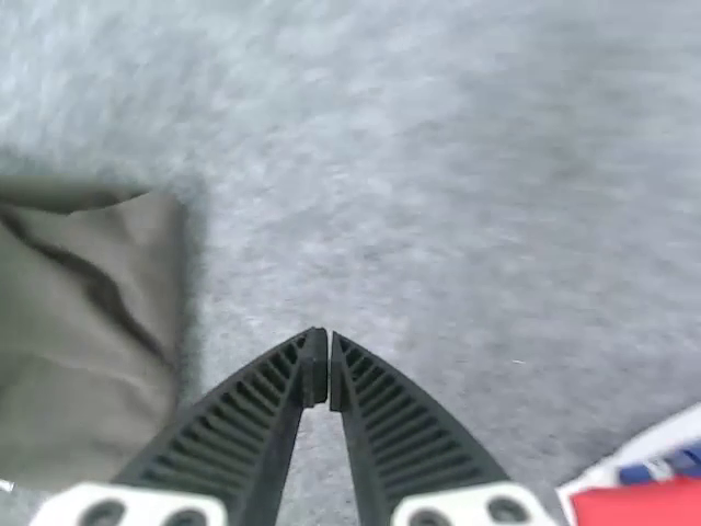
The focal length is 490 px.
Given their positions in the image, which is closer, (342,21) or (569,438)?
(342,21)

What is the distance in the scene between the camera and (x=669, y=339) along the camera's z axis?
0.270 meters

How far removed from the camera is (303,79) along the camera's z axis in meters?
0.239

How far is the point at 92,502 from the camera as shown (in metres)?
0.070

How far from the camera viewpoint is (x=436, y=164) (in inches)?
9.78

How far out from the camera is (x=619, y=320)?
26.6 centimetres

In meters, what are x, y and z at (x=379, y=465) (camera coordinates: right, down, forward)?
(0.003, 0.036, 0.087)

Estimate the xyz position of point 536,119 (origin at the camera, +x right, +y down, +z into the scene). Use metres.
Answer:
(0.088, -0.072, 0.250)

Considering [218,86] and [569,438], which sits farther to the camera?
[569,438]

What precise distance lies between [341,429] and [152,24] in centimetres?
21.9

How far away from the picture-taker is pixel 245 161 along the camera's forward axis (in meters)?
0.242

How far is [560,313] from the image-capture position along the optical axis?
264mm

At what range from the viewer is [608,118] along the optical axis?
253 mm

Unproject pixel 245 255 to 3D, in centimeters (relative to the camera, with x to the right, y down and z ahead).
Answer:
(-5.8, -0.4, 24.8)

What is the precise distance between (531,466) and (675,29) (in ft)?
0.790

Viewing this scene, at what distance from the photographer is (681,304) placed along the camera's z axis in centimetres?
26.8

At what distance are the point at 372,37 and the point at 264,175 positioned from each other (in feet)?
0.277

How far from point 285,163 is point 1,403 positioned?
7.36 inches

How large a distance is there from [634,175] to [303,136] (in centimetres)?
17.2

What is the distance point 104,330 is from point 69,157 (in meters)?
0.085
